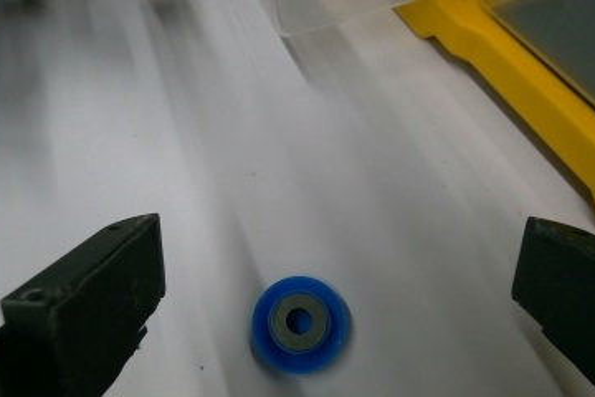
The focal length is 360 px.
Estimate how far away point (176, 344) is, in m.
0.117
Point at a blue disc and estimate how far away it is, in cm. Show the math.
Pixel: (296, 354)
Edges: (264, 359), (332, 291)
Apparent size = sqrt((332 - 264)**2 + (359 - 291)**2) = 96 px
Real size ~ 2.9 cm
Depth = focal length * real size / apparent size = 360 * 2.9 / 96 = 10.9 cm
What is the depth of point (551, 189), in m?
0.143
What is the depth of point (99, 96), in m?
0.175
